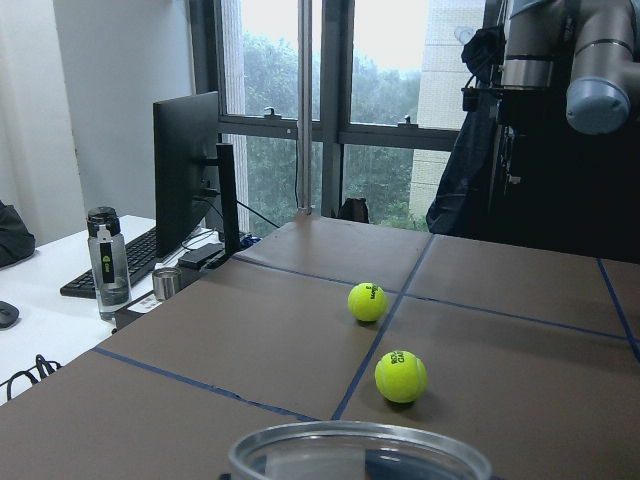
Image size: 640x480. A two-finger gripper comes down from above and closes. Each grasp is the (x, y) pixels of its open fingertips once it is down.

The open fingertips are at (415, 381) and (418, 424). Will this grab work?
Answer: No

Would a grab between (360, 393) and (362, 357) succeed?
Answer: No

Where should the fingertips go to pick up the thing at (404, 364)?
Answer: [[373, 367], [428, 385]]

